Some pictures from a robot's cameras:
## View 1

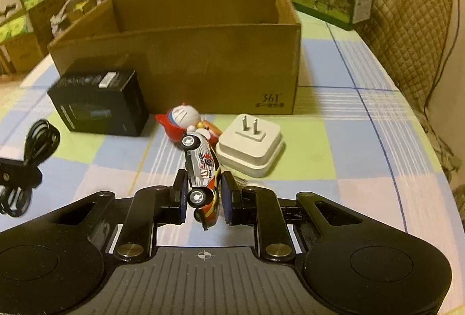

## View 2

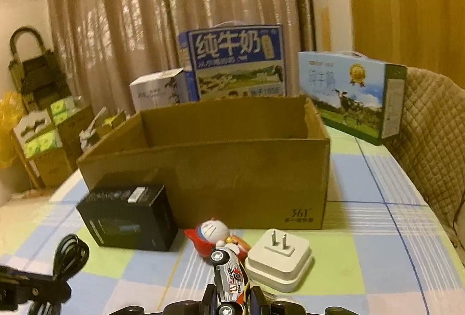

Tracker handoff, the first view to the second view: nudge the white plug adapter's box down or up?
Down.

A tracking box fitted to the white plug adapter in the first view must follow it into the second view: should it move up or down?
Down.

